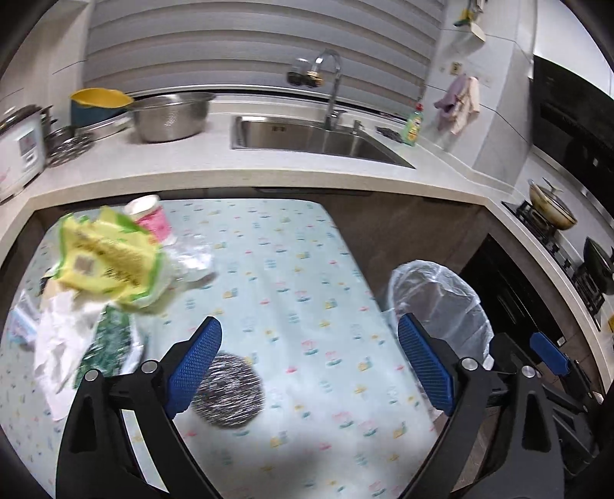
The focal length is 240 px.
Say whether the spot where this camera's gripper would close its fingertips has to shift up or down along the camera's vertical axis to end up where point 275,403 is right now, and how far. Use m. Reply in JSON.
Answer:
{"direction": "down", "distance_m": 0.126}

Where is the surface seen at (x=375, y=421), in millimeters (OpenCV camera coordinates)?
(75, 191, 203)

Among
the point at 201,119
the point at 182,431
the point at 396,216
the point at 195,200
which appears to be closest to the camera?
the point at 182,431

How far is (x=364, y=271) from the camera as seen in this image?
2.739 ft

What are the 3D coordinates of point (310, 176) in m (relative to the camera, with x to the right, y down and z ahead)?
(0.006, -0.157, 0.491)

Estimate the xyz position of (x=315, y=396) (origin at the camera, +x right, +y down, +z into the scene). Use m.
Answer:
(0.008, 0.159, 0.219)

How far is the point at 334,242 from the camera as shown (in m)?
0.423

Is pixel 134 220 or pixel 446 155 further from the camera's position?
pixel 446 155

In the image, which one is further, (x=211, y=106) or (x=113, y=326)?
(x=211, y=106)

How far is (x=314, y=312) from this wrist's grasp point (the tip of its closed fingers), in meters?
0.180

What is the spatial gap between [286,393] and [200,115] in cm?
66.2

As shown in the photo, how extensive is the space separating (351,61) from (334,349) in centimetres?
111.9

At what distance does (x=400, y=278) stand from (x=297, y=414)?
28.6 cm

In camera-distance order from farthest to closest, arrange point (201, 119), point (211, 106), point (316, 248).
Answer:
1. point (211, 106)
2. point (201, 119)
3. point (316, 248)

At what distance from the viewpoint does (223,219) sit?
1.361 feet

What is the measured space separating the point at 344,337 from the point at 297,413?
114 mm

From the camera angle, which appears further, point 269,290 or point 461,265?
point 461,265

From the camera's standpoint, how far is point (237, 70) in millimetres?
726

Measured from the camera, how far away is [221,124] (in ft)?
2.171

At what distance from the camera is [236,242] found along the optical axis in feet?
1.234

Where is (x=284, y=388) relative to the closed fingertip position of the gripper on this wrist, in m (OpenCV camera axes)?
(-0.025, 0.115, 0.091)

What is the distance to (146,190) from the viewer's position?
0.388 m

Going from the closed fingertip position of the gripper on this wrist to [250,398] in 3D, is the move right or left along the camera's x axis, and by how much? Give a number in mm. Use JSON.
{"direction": "left", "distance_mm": 52}

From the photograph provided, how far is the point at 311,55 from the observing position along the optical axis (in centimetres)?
75.2

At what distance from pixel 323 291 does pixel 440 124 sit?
3.432 feet

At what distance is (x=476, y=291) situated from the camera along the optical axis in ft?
2.799

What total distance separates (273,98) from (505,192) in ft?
4.405
